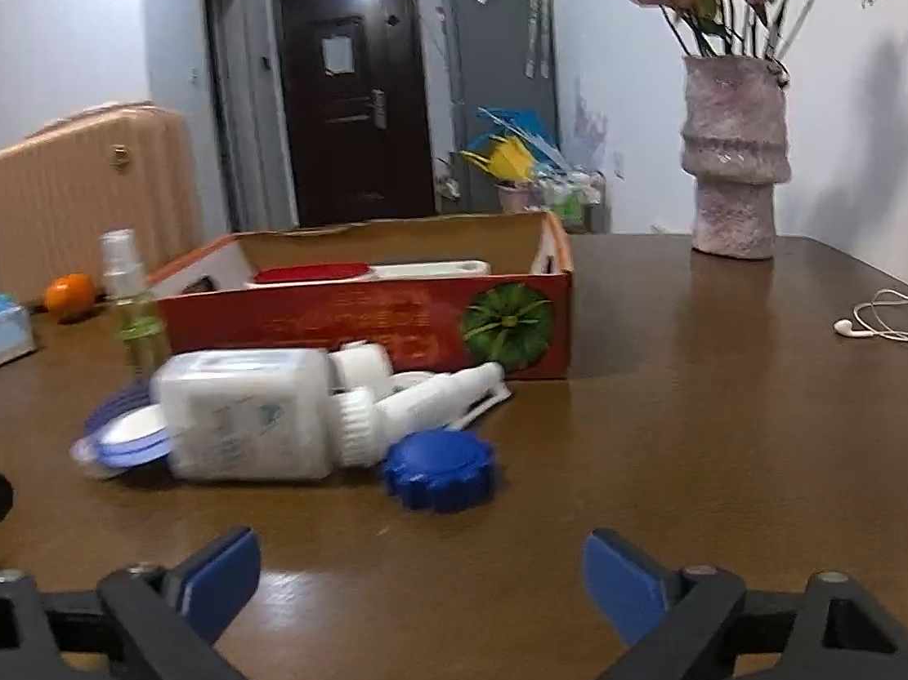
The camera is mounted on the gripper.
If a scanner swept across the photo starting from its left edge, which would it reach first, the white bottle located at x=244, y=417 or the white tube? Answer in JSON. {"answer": "the white bottle"}
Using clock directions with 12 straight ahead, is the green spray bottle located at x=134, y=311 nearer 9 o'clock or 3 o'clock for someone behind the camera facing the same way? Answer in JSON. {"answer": "9 o'clock"}
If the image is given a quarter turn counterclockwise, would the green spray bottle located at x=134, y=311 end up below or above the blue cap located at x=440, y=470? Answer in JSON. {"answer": "below"}
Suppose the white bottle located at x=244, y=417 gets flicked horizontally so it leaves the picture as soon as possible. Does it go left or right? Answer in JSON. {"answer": "left"}
